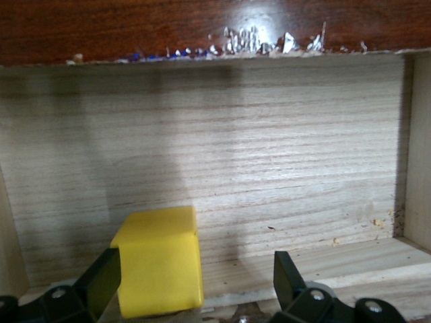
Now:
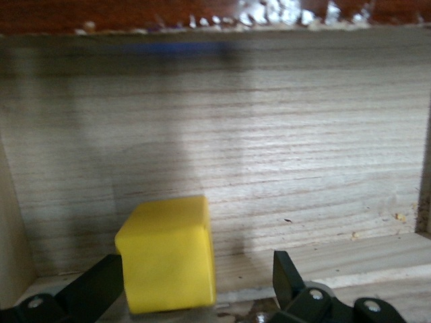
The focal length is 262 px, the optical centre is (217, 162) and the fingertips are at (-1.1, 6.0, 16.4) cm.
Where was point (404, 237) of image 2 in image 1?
[382, 242]
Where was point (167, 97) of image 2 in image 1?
[154, 114]
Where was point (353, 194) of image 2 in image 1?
[332, 201]
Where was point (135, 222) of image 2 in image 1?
[129, 230]
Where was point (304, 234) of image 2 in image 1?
[287, 241]
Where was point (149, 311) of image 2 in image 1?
[140, 316]
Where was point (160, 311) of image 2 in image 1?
[150, 315]
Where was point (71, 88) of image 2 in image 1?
[64, 106]
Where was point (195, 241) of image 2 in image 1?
[185, 246]
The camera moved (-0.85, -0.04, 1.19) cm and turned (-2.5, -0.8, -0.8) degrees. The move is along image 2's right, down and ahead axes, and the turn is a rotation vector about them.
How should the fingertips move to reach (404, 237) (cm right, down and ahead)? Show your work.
In image 1: (382, 242)
Lens distortion: small
Without the rotation = (382, 242) rotated by (2.5, 0.8, 0.8) degrees = (384, 233)
Parallax in x = 384 - 404 = -20 px
Pixels from centre = 384 - 217 = 167 px
Depth = (focal length × move right - pixels from centre × move ahead) / parallax = (262 × (-0.85) - 167 × 1.19) / (-20) = (-222.7 - 198.73) / (-20) = -421.43 / (-20) = 21.1 cm
Right of the camera ≈ 15.3 cm
Down from the camera ≈ 6.2 cm
From the fingertips = (right, down, depth) - fingertips = (15.3, 6.2, 21.1) - (-1.1, 6.0, 16.4) = (16.4, 0.2, 4.7) cm
Between the fingers? no
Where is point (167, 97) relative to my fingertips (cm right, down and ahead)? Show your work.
In image 1: (154, 114)
Lens distortion: small
Without the rotation = (154, 114) rotated by (2.5, 0.8, 0.8) degrees = (158, 101)
Parallax in x = 158 - 167 = -9 px, too small to triangulate
Depth by eye ≈ 17.2 cm
Right of the camera = (x - centre x) × depth / focal length = (167 - 217) × 17.2 / 262 = -3.3 cm
Down from the camera = (y - centre y) × depth / focal length = (97 - 162) × 17.2 / 262 = -4.3 cm
From the fingertips = (right, down, depth) - fingertips = (-3.3, -4.3, 17.2) - (-1.1, 6.0, 16.4) = (-2.2, -10.3, 0.8) cm
Between the fingers? no
